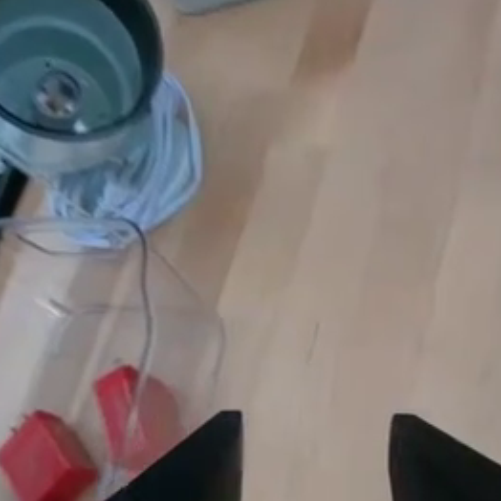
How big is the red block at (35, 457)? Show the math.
Actual span ≈ 6.2 cm
Endpoints: (11, 434), (76, 498)
Span in pixels = √((76 − 11)² + (498 − 434)²) = 91 px
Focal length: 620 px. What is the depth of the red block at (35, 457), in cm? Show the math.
Distance from the camera = focal length × actual span ÷ span in pixels = 620 × 6.2 ÷ 91 = 42.2 cm
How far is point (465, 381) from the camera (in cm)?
33.2
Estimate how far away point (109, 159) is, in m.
0.433
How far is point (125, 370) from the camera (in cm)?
37.2
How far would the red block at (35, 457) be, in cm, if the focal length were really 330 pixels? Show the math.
Distance from the camera = focal length × actual span ÷ span in pixels = 330 × 6.2 ÷ 91 = 22.5 cm
